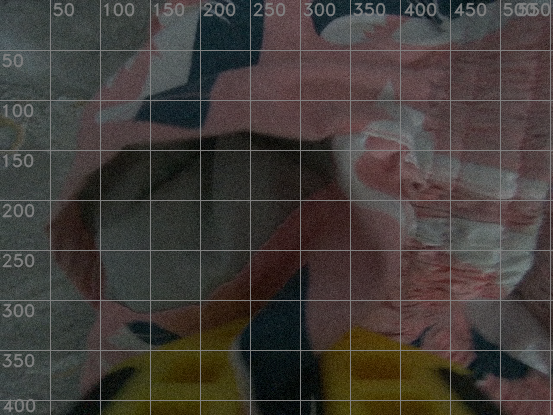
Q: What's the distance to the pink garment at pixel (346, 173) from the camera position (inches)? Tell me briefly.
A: 2.9 inches, roughly.
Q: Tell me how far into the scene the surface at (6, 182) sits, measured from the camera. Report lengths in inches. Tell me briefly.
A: 3.5 inches, roughly.
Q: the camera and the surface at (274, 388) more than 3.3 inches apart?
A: no
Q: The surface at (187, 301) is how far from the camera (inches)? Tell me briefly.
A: Estimated at 3.3 inches.
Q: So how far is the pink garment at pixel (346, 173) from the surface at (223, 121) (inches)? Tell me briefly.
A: Somewhere around 1.1 inches.
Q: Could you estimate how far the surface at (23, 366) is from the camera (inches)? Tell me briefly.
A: It's 3.7 inches away.
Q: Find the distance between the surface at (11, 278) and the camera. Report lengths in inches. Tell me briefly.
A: Roughly 3.6 inches from the viewpoint.
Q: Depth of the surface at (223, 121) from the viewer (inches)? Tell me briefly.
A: It's about 2.8 inches away.
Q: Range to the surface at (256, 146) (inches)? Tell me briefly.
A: Approximately 3.3 inches.
